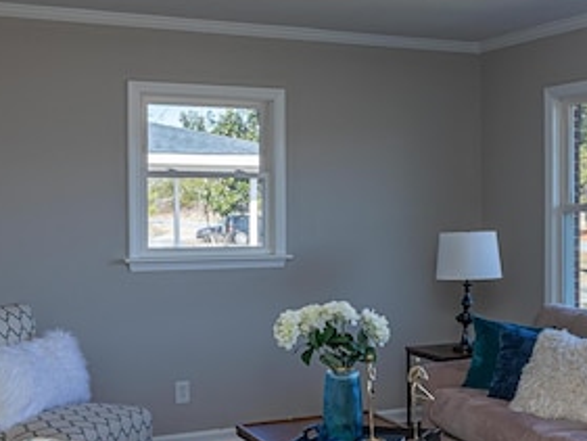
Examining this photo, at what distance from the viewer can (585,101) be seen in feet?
18.2

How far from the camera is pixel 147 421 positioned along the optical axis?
15.7 feet

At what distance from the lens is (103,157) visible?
567 cm

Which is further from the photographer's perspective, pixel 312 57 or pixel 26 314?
pixel 312 57

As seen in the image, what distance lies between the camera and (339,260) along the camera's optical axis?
6177 mm

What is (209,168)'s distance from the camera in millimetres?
5949

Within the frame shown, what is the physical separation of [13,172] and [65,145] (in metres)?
0.31

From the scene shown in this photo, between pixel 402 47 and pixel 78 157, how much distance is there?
2.13 meters

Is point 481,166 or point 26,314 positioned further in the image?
point 481,166

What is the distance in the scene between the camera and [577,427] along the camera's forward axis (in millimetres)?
4133

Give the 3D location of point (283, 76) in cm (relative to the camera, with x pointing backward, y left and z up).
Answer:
(-604, 5, 87)

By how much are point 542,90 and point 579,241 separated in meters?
0.95

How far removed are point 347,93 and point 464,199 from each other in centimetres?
107

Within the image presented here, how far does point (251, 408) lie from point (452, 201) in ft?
6.13

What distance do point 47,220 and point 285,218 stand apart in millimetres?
1356

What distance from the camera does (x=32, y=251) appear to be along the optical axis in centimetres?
554

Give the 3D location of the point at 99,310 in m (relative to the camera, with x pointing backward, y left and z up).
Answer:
(-5.66, 1.06, -0.50)

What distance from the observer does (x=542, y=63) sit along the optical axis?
5845 millimetres

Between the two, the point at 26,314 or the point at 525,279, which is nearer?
the point at 26,314

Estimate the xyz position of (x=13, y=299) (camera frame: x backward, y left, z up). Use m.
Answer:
(-5.49, 1.47, -0.43)

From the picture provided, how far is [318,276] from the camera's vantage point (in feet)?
20.1
